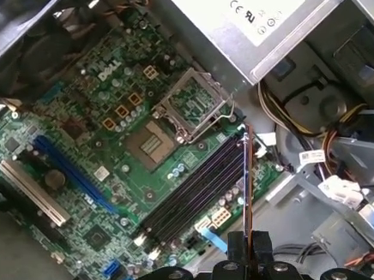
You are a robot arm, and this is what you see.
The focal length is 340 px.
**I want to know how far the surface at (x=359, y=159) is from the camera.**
about 29.1 cm

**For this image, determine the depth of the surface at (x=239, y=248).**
about 14.2 cm

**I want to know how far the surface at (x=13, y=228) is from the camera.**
about 36.4 cm

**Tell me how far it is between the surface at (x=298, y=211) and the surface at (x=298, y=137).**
about 8.7 cm

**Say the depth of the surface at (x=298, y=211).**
about 37.0 cm

